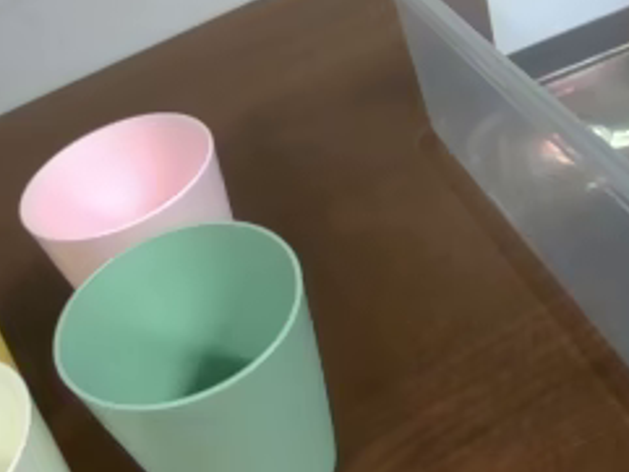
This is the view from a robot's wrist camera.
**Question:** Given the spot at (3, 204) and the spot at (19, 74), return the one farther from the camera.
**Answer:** the spot at (19, 74)

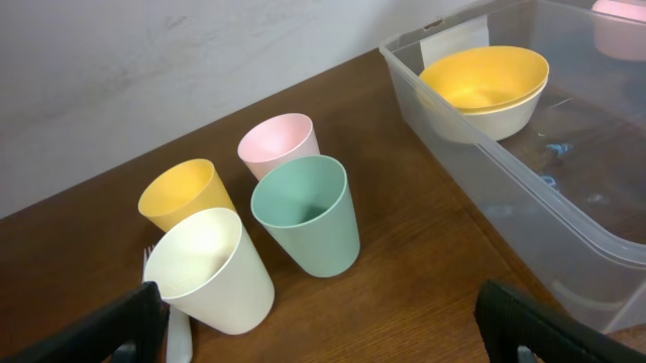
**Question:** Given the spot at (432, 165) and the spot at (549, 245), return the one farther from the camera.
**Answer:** the spot at (432, 165)

